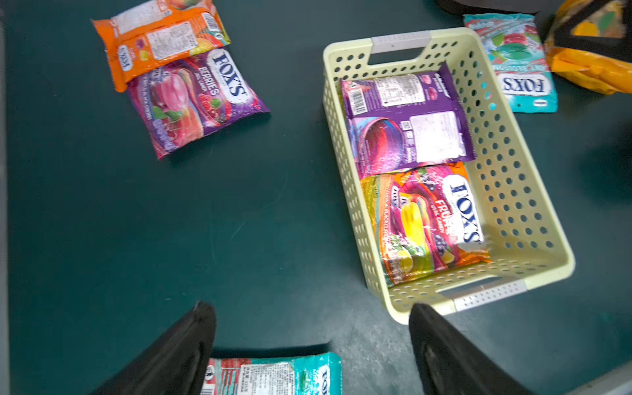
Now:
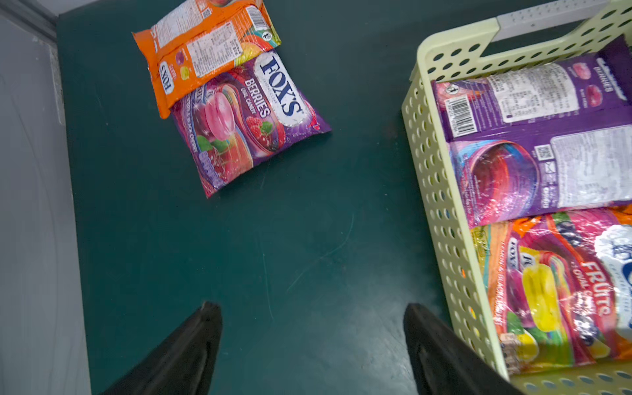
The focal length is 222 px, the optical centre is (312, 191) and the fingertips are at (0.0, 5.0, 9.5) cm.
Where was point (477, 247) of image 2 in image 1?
[371, 191]
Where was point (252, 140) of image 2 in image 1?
[203, 112]
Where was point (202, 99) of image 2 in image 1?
[158, 77]
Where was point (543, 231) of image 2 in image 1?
[413, 181]
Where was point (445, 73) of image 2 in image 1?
[348, 74]
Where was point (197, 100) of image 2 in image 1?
[154, 78]
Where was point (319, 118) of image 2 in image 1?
[260, 101]
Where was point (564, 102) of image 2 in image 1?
[416, 96]
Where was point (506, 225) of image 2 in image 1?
[389, 177]
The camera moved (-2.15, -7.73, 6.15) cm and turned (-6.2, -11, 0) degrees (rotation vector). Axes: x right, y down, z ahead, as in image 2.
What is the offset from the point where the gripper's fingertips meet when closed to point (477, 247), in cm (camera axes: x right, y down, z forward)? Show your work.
Same point in image 1: (371, 191)
Lens distortion: small
With the camera's turn undone = (371, 191) rotated by (6.2, 11, 0) degrees = (420, 166)
Parallax in y = 166 - 247 = -81 px
Pixels from centre = 166 - 191 = -25 px
Depth = (focal length * move down - pixels from centre * move ahead) / parallax = (222 * (-7.73) - (-25) * 6.15) / (-81) = (-1716.06 - (-153.75)) / (-81) = -1562.31 / (-81) = 19.3 cm
Right of the camera ~ 14.4 cm
Down from the camera ~ 4.6 cm
From the fingertips = (right, down, depth) - fingertips = (14.4, 4.6, 19.3) - (0.0, 5.0, 9.5) = (14.4, -0.4, 9.8) cm
Is that point where the fingertips would close? no
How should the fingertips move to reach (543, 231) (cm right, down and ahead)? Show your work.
Same point in image 1: (413, 181)
Lens distortion: small
With the camera's turn undone = (413, 181) rotated by (6.2, 11, 0) degrees = (472, 154)
Parallax in y = 154 - 231 = -77 px
Pixels from centre = 154 - 191 = -37 px
Depth = (focal length * move down - pixels from centre * move ahead) / parallax = (222 * (-7.73) - (-37) * 6.15) / (-77) = (-1716.06 - (-227.55)) / (-77) = -1488.51 / (-77) = 19.3 cm
Right of the camera ~ 20.2 cm
Down from the camera ~ 3.3 cm
From the fingertips = (right, down, depth) - fingertips = (20.2, 3.3, 19.3) - (0.0, 5.0, 9.5) = (20.2, -1.7, 9.8) cm
Is that point where the fingertips would close? no
